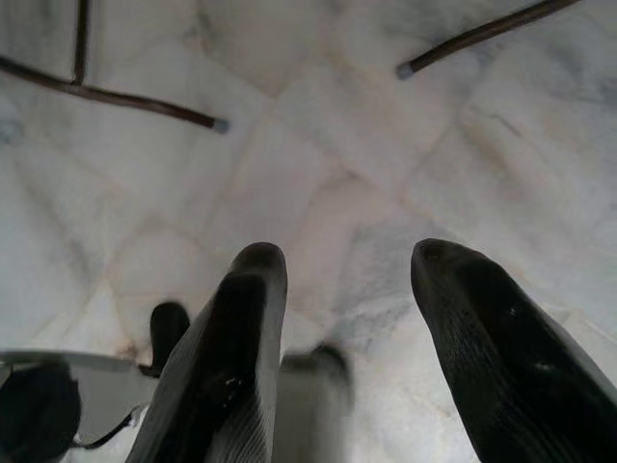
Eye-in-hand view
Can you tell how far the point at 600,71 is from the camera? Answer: 64.6 cm
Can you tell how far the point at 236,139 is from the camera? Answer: 70.6 cm
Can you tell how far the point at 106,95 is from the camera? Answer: 61.7 cm
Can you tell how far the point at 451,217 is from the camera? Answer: 64.4 cm
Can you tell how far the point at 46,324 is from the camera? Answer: 70.4 cm
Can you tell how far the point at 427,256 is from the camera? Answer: 9.3 cm
